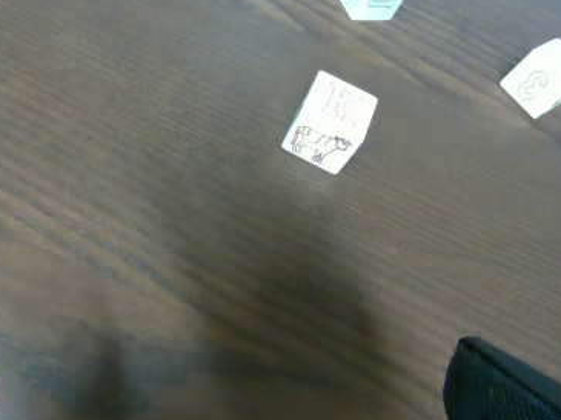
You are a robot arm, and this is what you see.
Q1. Figure out the distance from the fingertips to the cube at column 554, row 71. Measure in cm. Reply in plain English.
A1. It's 28.4 centimeters.

Q2. How far is the block at column 328, row 131 in front of your fingers, counting only the direction they point, in cm? Reply in plain English.
A2. The block at column 328, row 131: 13.7 centimeters.

Q3. Is the block at column 328, row 131 left or right of the gripper, and by how much, in cm? Reply in plain English.
A3. 5.0 centimeters to the right, roughly.

